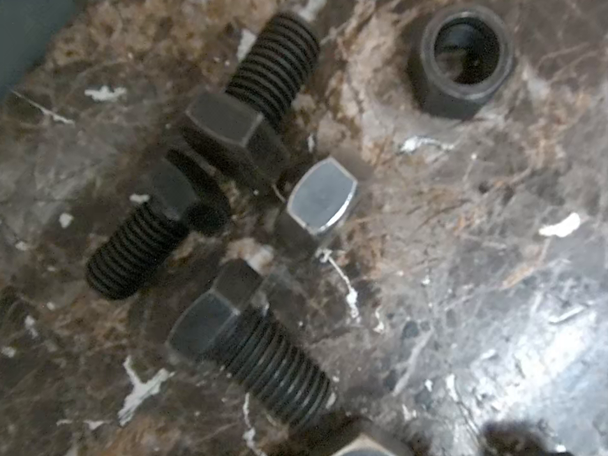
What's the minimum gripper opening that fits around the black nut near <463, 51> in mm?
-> 20 mm.
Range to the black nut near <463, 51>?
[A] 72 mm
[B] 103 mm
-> [B]
